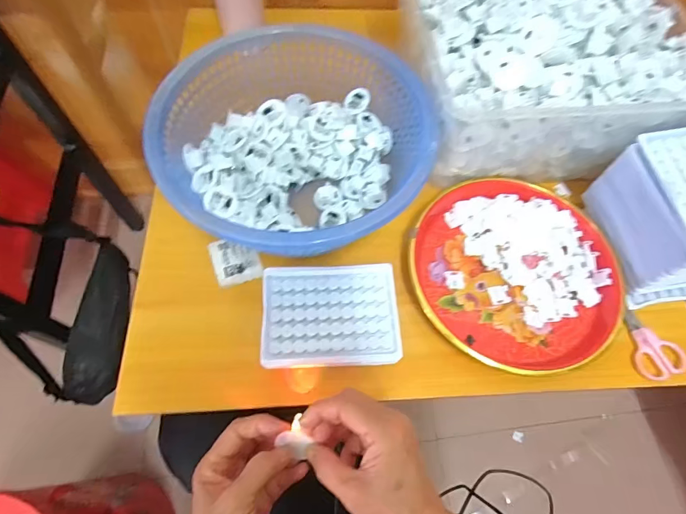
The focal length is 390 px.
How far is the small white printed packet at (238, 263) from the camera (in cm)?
42.6
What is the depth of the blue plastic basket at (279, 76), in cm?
42.2
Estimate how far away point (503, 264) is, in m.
0.406
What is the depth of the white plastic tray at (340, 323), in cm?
38.7
